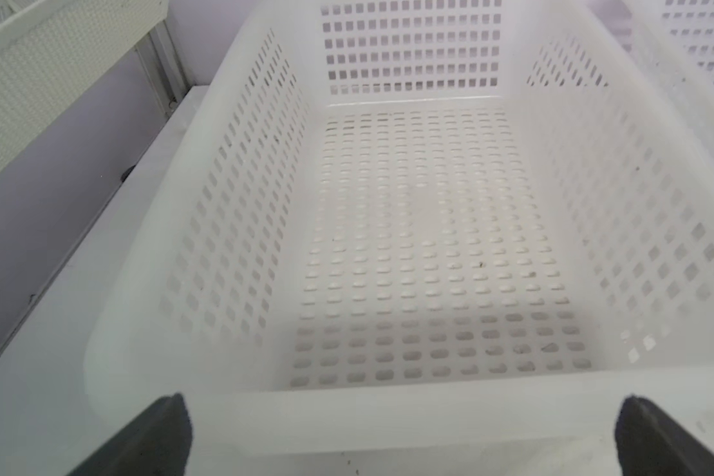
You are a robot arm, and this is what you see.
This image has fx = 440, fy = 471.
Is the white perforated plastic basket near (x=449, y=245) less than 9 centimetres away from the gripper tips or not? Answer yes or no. no
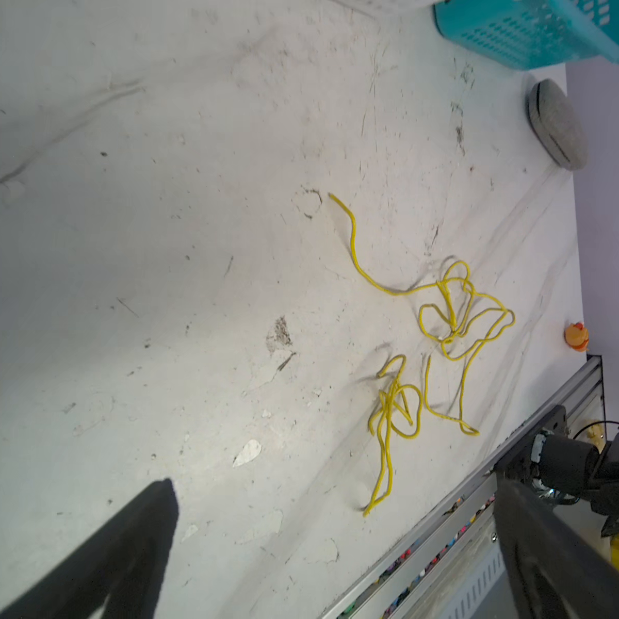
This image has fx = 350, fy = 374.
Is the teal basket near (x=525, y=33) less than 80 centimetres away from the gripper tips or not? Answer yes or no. yes
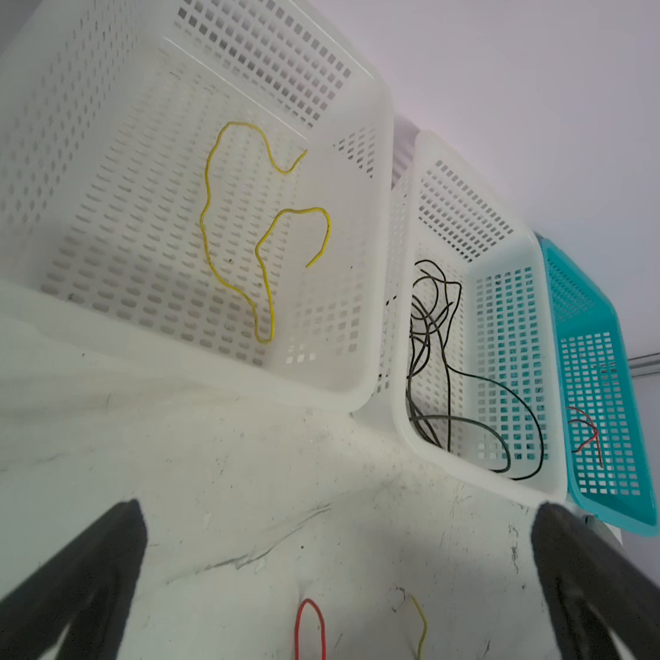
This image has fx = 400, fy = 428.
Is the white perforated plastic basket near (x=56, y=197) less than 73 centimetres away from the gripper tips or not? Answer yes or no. yes
